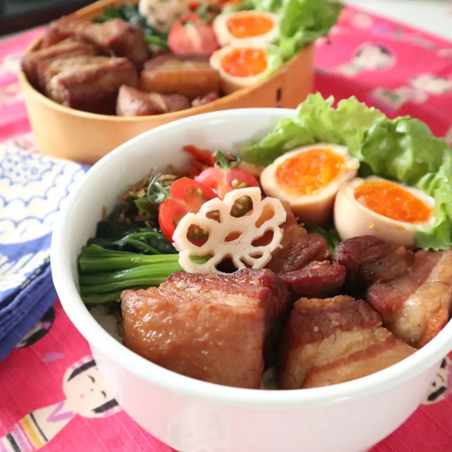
is the camera less than 20 cm away from the red cherry tomato near 226,176
=> No.
Let me know the depth of the braised pork belly chunk near 209,324. In cm, please. No need to be exact.
=> 27 cm.
What's the depth to point 278,162 (cm)? No need to be exact.
=> 36 cm.
In this image, which is closer: point 302,332 or the halved soft-boiled egg near 382,211?
=> Point 302,332.
Distance from camera to point 121,77 minus distance to the orange egg yolk near 392,202: what is it (cm)? No need to be exact.
=> 10 cm.
